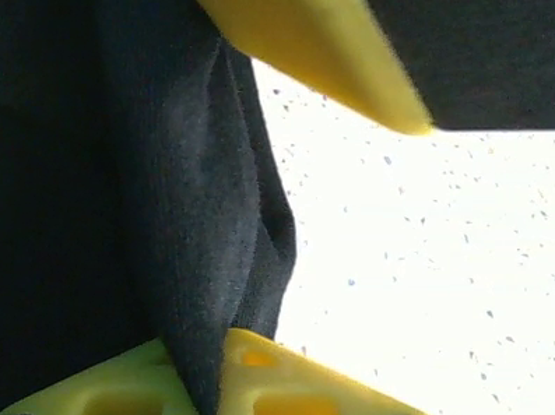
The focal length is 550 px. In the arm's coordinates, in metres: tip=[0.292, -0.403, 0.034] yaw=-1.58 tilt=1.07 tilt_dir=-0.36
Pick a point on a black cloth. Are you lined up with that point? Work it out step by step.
Black cloth: pixel (190, 190)
Going straight down, the gripper lands at: (166, 372)
Gap right in the picture ≈ -0.015 m, after correcting for the viewing angle (in raw pixels, the point is right of the landing spot)
Gap up in the picture ≈ 0.021 m
Picture right, in the arm's axes = (cos(yaw), sin(yaw)) = (cos(-1.58), sin(-1.58)) = (-0.009, -1.000)
Picture up, in the arm's axes = (-sin(yaw), cos(yaw)) = (1.000, -0.009)
Move = gap right × picture right + gap up × picture up = -0.015 × (-0.009, -1.000) + 0.021 × (1.000, -0.009) = (0.021, 0.015) m
Target = tip + move = (0.292, -0.403) + (0.021, 0.015) = (0.313, -0.388) m
Distance to move = √(0.021² + 0.015²) = 0.026 m
Lined up (within 0.02 m)? 0.026 ≥ 0.02, so no
